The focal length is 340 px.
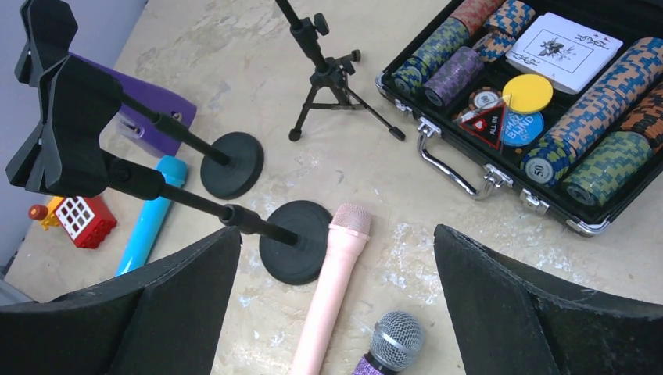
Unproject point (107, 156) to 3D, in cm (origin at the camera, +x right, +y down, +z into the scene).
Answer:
(-14.4, -2.2, 21.0)

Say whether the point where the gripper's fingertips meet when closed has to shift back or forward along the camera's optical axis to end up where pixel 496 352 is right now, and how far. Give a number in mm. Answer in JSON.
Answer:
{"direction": "back", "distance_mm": 59}

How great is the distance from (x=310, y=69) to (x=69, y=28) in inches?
12.30

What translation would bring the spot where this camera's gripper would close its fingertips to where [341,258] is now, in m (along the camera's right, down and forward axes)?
(0.006, 0.048, 0.234)

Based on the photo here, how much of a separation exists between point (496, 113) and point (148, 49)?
719mm

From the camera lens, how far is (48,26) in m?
0.291

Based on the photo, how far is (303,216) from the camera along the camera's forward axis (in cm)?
44.2

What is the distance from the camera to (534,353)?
70 mm

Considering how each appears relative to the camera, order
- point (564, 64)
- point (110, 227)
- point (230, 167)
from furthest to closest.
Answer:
point (110, 227)
point (230, 167)
point (564, 64)

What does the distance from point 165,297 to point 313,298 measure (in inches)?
13.62

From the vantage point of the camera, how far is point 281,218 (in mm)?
454

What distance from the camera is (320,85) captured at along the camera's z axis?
415 millimetres

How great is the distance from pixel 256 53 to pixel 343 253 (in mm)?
411

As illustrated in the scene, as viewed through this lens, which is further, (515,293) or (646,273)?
(646,273)

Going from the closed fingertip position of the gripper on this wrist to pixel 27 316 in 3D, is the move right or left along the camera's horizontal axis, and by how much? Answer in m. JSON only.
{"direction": "left", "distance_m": 0.045}

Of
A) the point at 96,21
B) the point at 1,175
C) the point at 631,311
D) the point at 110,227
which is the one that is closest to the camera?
the point at 631,311

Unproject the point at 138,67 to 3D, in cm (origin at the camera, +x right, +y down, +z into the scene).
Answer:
(-42.6, -26.7, 72.0)

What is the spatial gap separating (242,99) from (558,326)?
57.9cm

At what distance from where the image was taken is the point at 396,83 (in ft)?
1.431

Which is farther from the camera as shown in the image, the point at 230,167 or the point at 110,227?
the point at 110,227

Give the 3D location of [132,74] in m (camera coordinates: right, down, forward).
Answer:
(-0.440, -0.252, 0.721)

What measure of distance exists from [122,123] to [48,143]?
16.67 inches

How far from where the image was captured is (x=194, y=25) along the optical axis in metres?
0.694

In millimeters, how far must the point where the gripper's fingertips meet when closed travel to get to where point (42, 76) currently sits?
188

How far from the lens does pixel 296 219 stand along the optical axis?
1.456 feet

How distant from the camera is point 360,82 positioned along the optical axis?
497 millimetres

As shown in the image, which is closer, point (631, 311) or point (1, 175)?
point (631, 311)
